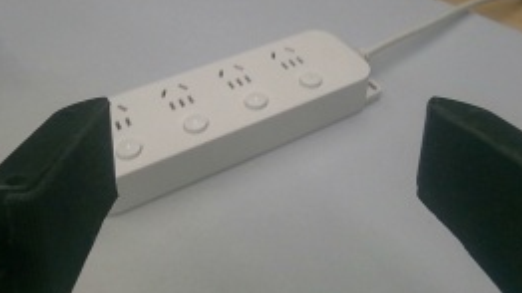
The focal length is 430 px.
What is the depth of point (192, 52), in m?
0.371
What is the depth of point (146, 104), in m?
0.277
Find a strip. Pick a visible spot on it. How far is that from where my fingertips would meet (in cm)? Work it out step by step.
Where the fingertips would meet: at (254, 120), depth ≈ 11.2 cm
Strip: at (228, 112), depth ≈ 26.8 cm
Ahead = object depth - fingertip depth = 26.8 - 11.2 = 15.6 cm
Right of the fingertips ≈ -0.4 cm
Down from the fingertips ≈ 0.4 cm
Straight-line distance = √(ahead² + right² + down²) = √(15.6² + (-0.4)² + 0.4²) = 15.6 cm
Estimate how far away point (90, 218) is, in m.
0.084
